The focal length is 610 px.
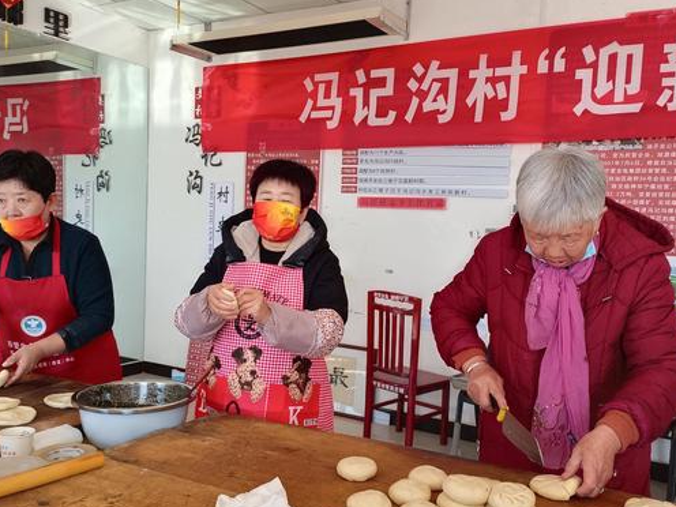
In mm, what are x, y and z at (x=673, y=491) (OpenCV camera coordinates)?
(1816, 1286, 3240)

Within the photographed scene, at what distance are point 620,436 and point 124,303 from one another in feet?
17.8

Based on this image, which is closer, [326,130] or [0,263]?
[0,263]

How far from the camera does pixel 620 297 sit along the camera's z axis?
154 centimetres

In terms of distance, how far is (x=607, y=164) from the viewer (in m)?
3.93

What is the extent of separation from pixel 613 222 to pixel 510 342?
423mm

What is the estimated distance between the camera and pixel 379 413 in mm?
4895

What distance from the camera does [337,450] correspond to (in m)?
1.56

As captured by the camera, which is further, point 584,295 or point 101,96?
point 101,96

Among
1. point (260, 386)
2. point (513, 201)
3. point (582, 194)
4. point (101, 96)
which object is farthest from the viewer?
point (101, 96)

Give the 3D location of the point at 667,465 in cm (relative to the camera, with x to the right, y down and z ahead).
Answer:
(210, 135, 383)

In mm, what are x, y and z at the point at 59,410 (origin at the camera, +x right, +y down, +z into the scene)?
(-848, 480, 1850)

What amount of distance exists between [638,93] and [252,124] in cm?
302

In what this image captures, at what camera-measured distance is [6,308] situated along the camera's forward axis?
2326mm

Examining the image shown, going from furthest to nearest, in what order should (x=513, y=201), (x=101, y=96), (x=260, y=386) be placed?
(x=101, y=96), (x=513, y=201), (x=260, y=386)

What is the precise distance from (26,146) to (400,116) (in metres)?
2.96

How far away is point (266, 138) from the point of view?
5283mm

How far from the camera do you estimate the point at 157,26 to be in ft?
19.0

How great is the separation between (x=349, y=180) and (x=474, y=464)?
3605 mm

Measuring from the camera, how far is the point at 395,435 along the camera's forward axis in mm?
4609

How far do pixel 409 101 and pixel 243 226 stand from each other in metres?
2.77

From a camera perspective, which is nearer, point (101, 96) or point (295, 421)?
point (295, 421)

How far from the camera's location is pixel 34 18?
4805mm
